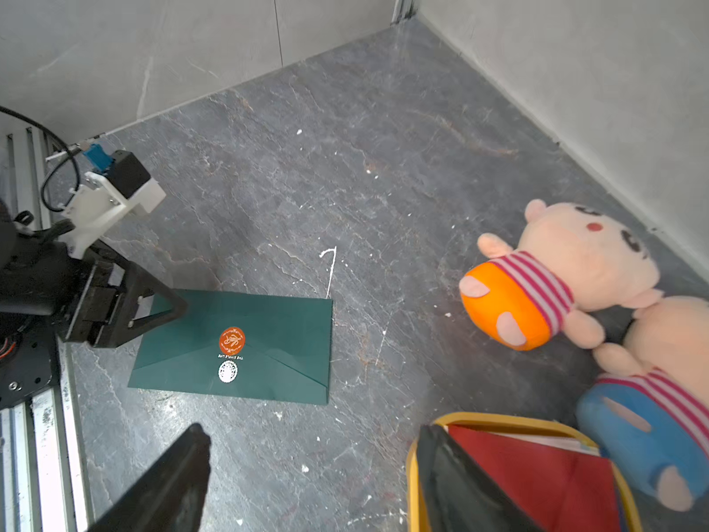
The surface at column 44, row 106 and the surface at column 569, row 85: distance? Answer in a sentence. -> The distance of the surface at column 44, row 106 from the surface at column 569, row 85 is about 80.3 cm.
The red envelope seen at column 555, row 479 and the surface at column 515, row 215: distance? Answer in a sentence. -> The distance of the red envelope seen at column 555, row 479 from the surface at column 515, row 215 is about 28.3 cm.
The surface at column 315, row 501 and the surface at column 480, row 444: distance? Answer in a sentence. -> The distance of the surface at column 315, row 501 from the surface at column 480, row 444 is about 15.5 cm.
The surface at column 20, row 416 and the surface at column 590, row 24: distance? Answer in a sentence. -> The distance of the surface at column 20, row 416 from the surface at column 590, row 24 is about 79.4 cm.
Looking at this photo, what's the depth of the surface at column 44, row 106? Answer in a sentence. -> The surface at column 44, row 106 has a depth from the camera of 42.4 cm.
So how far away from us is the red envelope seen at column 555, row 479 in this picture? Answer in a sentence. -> From the lens, the red envelope seen at column 555, row 479 is about 24.1 cm away.
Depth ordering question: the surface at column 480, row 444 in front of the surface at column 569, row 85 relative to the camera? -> Yes.
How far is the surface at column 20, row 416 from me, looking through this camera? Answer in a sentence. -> The z-distance from the camera to the surface at column 20, row 416 is 27.2 cm.
